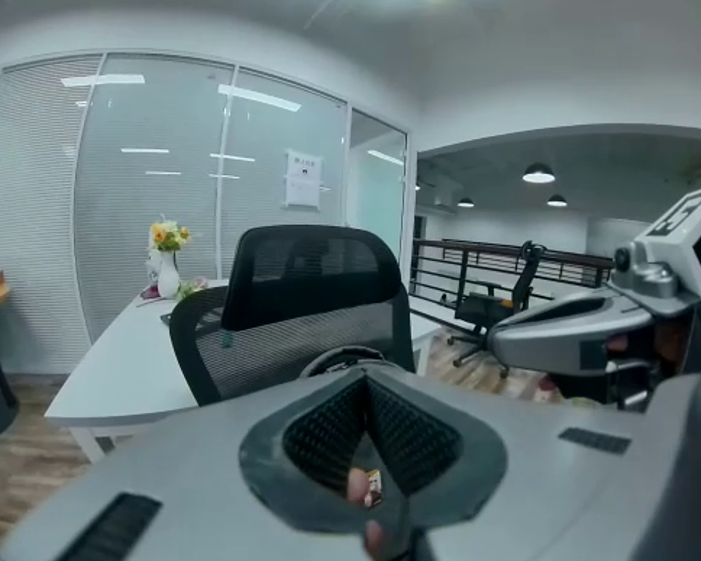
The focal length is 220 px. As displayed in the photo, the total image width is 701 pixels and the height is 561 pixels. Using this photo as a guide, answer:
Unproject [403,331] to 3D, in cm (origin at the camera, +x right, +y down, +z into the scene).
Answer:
(13.7, 13.5, 56.0)

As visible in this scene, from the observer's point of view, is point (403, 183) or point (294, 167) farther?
point (403, 183)

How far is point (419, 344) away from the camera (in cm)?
65.1

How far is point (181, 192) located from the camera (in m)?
1.246

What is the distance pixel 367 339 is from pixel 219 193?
1.531m

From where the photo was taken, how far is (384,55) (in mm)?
1792

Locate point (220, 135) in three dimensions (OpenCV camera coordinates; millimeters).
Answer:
(-976, -1044, 1282)

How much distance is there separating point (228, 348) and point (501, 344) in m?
0.394

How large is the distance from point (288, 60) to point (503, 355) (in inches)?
95.06

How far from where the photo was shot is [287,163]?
161.9 cm

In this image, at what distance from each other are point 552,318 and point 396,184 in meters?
2.581

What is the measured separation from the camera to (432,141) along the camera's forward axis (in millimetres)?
2208

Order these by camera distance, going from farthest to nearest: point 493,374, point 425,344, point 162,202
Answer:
point 493,374 > point 162,202 > point 425,344

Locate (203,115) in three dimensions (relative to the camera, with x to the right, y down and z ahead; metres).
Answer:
(-1.094, -1.168, 1.164)

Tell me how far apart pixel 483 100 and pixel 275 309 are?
2.772 m

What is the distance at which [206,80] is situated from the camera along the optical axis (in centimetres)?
107.7

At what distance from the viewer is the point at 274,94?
1393 millimetres

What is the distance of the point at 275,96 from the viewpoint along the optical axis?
4.608 feet

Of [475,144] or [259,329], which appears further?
[475,144]

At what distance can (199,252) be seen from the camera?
1415 millimetres

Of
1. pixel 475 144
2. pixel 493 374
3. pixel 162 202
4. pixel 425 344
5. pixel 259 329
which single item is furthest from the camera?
pixel 475 144

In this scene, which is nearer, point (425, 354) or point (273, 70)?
point (425, 354)

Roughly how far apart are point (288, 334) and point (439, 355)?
1.760 metres
